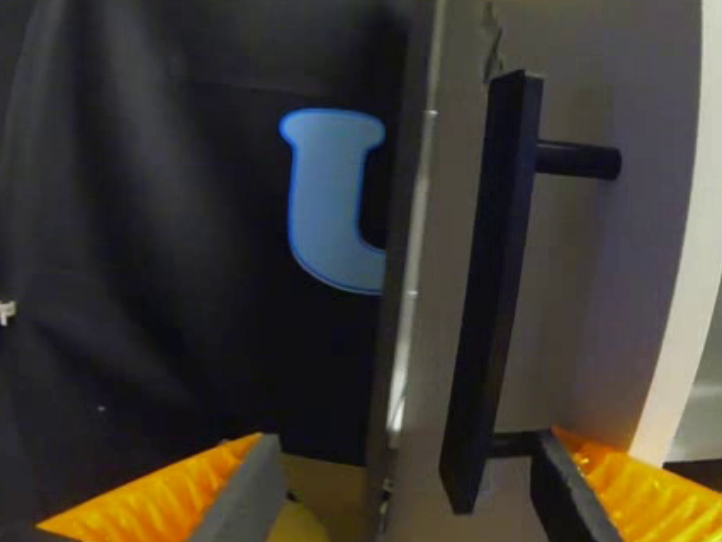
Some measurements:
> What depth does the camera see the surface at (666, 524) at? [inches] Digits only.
3.5
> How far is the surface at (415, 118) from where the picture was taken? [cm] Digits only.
34.6
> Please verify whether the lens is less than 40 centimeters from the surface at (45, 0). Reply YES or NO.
NO
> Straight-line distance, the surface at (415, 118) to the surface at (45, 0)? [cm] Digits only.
81.2
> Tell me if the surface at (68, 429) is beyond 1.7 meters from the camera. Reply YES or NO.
NO
